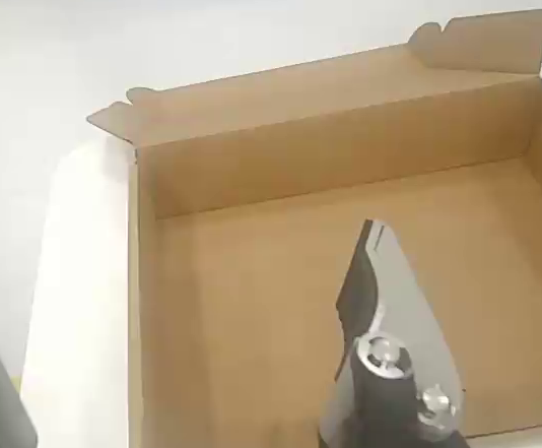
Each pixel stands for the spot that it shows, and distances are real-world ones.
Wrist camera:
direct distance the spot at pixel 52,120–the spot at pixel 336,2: 123 centimeters
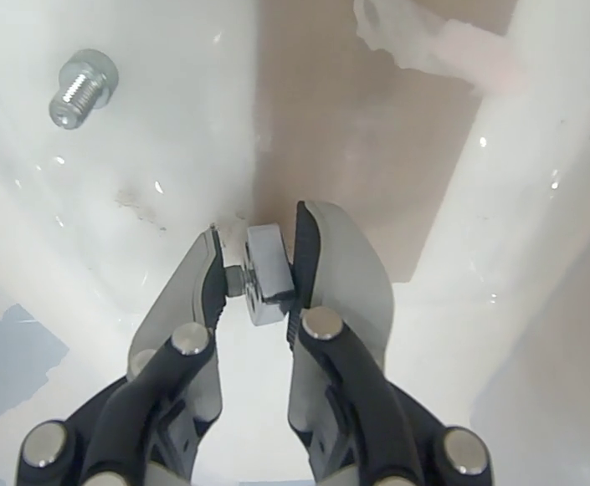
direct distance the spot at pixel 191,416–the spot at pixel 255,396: 17 centimeters
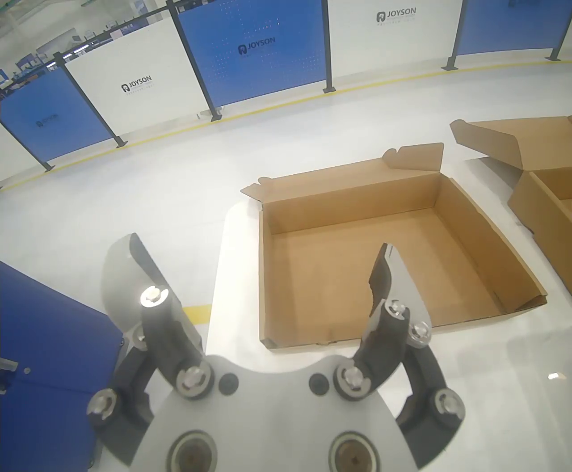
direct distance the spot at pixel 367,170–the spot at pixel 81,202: 306 centimeters
